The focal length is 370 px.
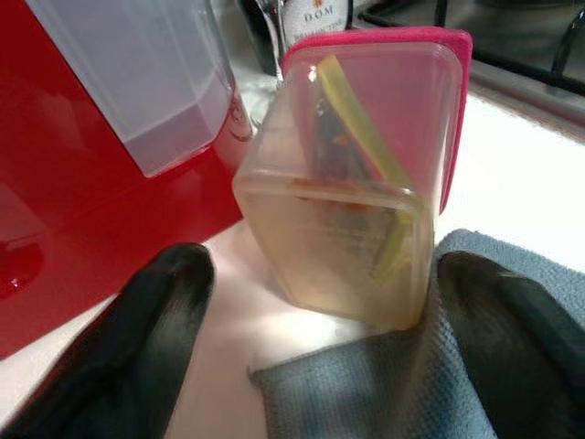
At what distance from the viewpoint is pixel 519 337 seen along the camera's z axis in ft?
0.215

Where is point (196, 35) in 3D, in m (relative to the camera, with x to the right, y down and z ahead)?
(-0.043, -0.079, 0.157)

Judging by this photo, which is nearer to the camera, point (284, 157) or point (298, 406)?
point (284, 157)

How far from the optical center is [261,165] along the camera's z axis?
111 mm

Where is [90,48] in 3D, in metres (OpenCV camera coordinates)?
(-0.067, -0.056, 0.120)

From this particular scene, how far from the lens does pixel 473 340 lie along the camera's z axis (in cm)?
8.1

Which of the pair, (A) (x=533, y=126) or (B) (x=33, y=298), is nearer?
(B) (x=33, y=298)

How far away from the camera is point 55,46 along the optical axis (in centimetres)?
11.4

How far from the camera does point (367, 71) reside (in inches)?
4.83

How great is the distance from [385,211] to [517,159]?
14.9 centimetres

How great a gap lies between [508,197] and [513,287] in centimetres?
13.8

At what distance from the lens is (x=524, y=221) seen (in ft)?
0.583

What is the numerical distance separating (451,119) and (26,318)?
0.200 m

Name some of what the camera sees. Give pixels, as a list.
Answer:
- clear container (352, 188)

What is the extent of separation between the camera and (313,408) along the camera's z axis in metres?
0.140

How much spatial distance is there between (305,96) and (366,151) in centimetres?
3.5

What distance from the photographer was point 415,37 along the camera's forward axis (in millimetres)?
118
